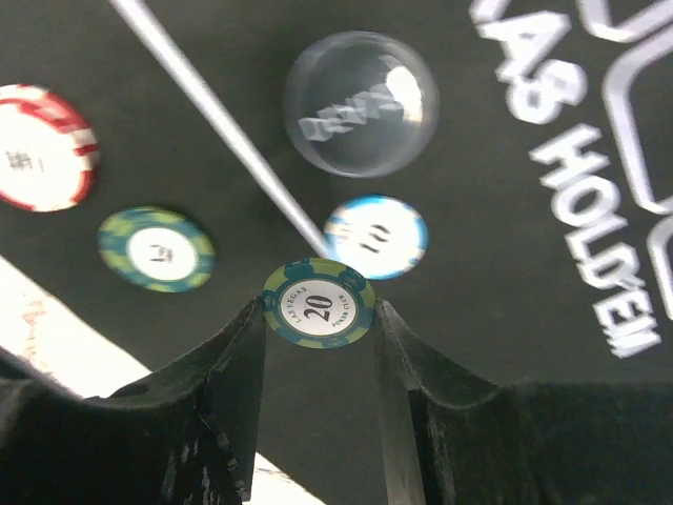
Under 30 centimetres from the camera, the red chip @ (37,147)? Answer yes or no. Yes
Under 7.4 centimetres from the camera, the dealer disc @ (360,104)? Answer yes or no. No
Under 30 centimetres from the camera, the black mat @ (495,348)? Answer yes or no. Yes
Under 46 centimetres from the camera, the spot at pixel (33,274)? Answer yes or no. Yes
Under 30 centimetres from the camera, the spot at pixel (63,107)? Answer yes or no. Yes
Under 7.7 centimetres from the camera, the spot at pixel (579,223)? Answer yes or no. No
